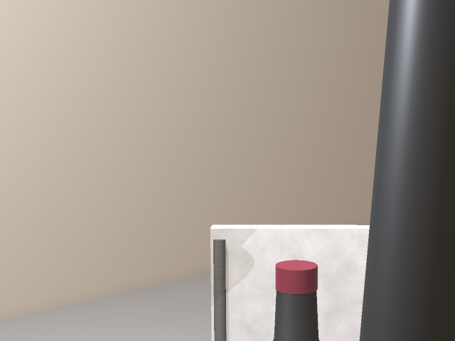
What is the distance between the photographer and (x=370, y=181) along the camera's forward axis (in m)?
5.836

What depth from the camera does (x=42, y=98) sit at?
4.146 metres

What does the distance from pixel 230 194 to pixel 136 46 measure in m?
1.037

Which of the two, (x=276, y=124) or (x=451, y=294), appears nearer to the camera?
(x=451, y=294)

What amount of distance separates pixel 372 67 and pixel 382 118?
540.5 cm

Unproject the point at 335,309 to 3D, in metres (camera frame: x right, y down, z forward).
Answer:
(0.247, 0.316, 2.034)

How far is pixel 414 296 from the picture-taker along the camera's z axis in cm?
43.7

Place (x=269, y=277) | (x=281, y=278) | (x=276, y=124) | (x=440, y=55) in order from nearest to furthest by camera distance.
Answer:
(x=440, y=55)
(x=281, y=278)
(x=269, y=277)
(x=276, y=124)

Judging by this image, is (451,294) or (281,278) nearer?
(451,294)

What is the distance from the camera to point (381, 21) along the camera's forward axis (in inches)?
226.45

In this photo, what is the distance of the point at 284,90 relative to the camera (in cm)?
521.8

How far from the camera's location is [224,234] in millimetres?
2022

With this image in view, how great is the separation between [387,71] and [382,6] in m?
5.476

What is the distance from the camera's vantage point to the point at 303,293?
622mm

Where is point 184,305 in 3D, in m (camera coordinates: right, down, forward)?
(-0.209, 0.655, 4.348)

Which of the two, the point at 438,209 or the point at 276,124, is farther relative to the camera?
the point at 276,124

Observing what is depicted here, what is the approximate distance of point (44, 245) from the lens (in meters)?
4.231

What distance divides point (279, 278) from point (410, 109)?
0.765ft

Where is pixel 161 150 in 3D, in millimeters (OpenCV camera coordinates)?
(-345, -105, 4646)

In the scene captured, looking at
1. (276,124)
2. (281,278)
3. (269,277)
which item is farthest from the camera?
(276,124)

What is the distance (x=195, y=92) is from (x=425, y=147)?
436.4 cm

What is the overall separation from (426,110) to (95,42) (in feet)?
13.125

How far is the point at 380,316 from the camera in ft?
1.468
